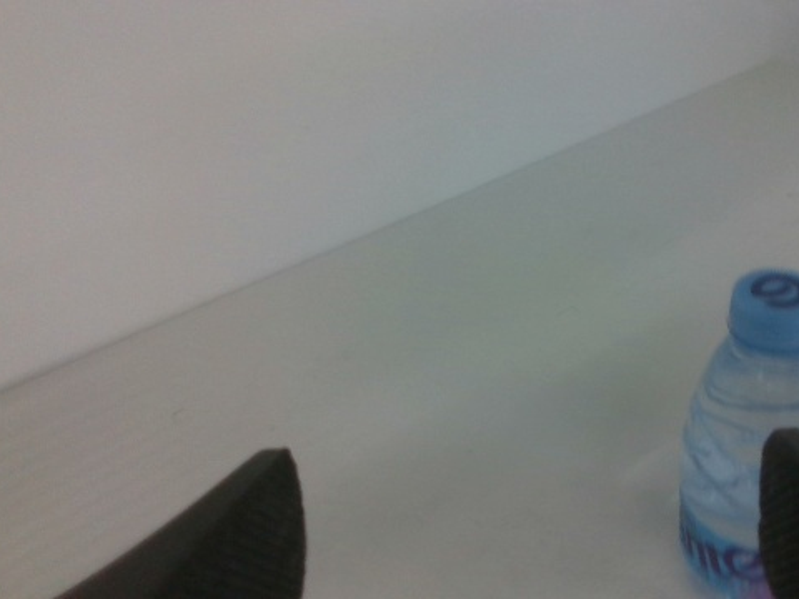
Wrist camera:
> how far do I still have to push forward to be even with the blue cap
Approx. 14.1 cm.
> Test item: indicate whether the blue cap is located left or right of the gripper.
Right.
